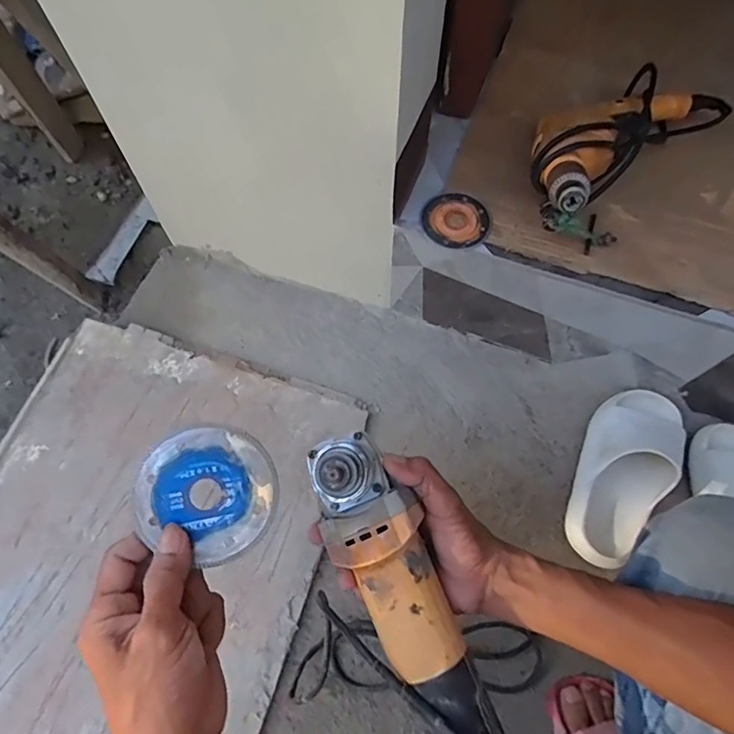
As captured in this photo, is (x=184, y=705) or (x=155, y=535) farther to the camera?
(x=155, y=535)

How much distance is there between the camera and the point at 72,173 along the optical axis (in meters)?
1.101

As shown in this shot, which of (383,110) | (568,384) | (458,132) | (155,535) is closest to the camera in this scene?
(155,535)

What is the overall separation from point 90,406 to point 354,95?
557mm

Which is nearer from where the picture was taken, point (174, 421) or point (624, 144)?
point (624, 144)

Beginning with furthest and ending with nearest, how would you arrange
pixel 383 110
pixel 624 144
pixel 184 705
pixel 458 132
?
pixel 458 132 > pixel 624 144 > pixel 383 110 > pixel 184 705

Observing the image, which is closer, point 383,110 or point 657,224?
point 383,110

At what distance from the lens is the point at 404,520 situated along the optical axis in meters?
0.333

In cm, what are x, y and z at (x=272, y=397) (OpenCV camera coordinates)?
(-13.8, 4.5, 71.5)

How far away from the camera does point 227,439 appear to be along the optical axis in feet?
1.051

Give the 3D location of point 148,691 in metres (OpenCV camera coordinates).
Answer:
(-0.113, 0.167, 0.252)

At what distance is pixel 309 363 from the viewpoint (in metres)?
0.766

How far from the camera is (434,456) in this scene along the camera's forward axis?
706 millimetres

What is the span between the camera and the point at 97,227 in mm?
1059

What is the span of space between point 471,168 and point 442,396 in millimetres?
322

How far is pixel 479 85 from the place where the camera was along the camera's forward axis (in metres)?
0.664

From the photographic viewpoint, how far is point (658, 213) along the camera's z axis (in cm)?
60.6

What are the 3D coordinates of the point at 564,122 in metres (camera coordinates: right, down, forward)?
(0.231, -0.286, 0.573)

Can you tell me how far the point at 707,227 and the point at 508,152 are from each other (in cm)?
26.4

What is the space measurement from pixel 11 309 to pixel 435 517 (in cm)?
107.2

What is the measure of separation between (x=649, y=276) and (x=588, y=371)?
0.691 ft

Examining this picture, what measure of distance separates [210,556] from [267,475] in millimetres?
62

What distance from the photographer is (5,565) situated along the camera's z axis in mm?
643
